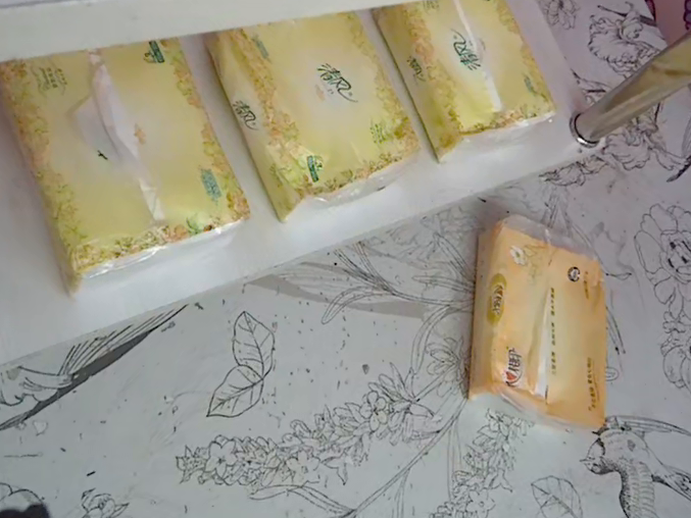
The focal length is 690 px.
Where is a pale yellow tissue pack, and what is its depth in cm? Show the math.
Position in the image: (107, 114)
Endpoints: (34, 178), (208, 118)
Size in the image = sqrt((208 - 34)**2 + (178 - 118)**2) = 184 px
Real size ~ 9.0 cm
Depth = focal length * real size / size in the image = 690 * 9.0 / 184 = 33.8 cm
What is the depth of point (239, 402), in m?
0.434
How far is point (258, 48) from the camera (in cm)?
42.0
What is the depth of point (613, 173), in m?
0.651
